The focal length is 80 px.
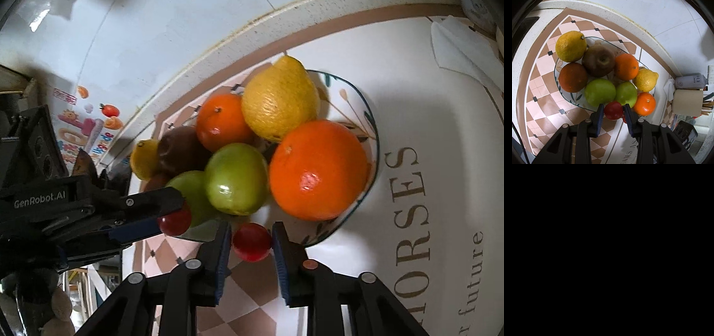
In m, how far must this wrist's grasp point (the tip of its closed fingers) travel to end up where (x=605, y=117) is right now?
0.077

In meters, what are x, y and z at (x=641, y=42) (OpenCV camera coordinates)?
(0.108, -0.167, 0.250)

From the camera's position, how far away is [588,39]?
149 millimetres

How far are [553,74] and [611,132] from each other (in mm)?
217

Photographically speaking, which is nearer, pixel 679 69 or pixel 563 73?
pixel 563 73

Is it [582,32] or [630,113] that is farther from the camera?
[582,32]

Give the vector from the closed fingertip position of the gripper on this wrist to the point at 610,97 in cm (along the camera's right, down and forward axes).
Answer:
(-0.5, -1.4, 0.3)

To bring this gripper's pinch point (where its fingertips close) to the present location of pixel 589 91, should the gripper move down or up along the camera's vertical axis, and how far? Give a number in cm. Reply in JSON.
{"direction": "up", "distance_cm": 2.5}

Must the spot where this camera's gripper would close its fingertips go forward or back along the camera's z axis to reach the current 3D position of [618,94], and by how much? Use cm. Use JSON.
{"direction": "forward", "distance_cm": 2.3}

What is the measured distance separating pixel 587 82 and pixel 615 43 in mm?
147

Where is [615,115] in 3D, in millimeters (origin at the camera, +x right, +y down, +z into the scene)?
(3, 44, 109)

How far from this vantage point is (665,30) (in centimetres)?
16.4

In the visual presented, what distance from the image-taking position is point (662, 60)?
1.006 feet

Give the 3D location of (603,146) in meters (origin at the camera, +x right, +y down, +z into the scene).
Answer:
(-0.030, 0.187, 0.180)

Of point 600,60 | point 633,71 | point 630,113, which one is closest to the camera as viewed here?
point 630,113

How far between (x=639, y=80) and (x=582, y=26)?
0.220 metres

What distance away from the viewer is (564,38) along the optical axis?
0.272ft

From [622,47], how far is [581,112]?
0.704ft

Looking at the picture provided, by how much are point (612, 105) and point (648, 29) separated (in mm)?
271

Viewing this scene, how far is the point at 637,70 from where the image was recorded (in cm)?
16.6

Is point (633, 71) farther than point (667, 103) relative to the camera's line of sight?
No

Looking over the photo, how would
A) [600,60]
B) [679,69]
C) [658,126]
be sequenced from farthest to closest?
[679,69] → [600,60] → [658,126]

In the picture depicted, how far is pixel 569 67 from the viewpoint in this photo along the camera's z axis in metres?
0.105

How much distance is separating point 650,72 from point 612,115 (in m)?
0.134

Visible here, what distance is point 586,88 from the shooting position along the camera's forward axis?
127 millimetres

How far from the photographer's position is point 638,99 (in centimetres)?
18.1

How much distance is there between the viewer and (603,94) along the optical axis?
12.4 cm
